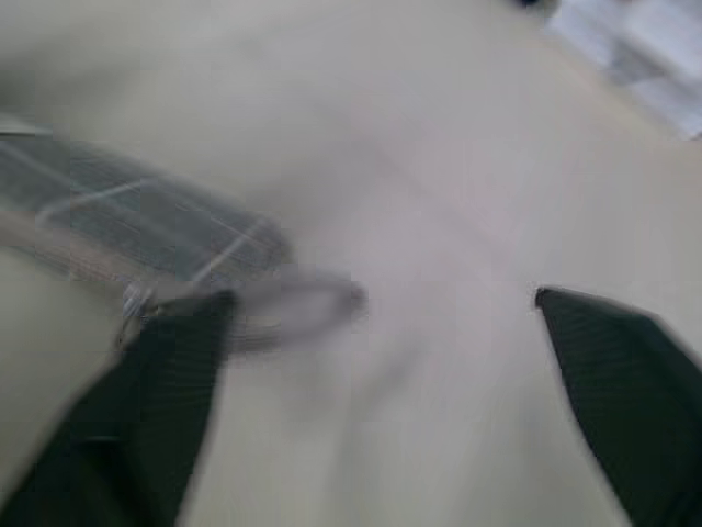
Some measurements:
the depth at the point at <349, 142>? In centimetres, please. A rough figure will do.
roughly 28 cm
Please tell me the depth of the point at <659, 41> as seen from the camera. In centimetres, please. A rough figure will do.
roughly 37 cm
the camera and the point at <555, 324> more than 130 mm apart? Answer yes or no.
no
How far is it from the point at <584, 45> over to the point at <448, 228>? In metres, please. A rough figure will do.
roughly 0.31 m
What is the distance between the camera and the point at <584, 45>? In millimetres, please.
roughly 425 mm
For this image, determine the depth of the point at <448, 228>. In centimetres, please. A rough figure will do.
roughly 26 cm
